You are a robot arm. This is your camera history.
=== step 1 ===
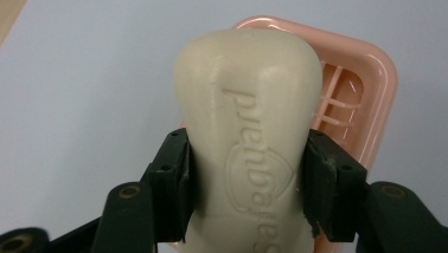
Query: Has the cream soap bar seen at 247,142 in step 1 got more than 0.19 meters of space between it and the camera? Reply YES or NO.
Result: NO.
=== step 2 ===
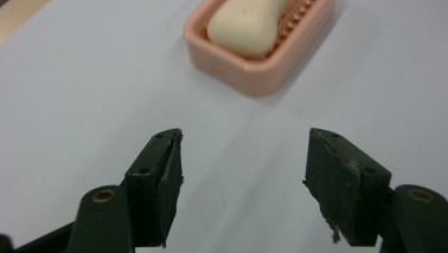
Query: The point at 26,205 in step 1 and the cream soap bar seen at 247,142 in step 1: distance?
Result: About 0.181 meters.
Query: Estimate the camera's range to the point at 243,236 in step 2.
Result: About 0.168 meters.
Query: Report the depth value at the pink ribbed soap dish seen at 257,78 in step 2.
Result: About 0.191 meters.
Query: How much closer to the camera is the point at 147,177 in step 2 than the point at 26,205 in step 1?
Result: 0.106 meters.
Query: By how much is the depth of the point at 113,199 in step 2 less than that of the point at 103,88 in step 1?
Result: 0.121 meters.
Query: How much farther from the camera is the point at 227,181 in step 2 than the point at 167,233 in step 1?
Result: 0.109 meters.
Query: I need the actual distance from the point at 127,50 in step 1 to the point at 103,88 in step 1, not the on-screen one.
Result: About 0.033 meters.
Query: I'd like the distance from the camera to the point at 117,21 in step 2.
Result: About 0.264 meters.
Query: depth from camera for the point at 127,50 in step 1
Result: About 0.192 meters.
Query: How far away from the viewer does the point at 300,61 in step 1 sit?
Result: About 0.077 meters.
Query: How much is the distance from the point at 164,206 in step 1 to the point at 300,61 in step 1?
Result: About 0.058 meters.
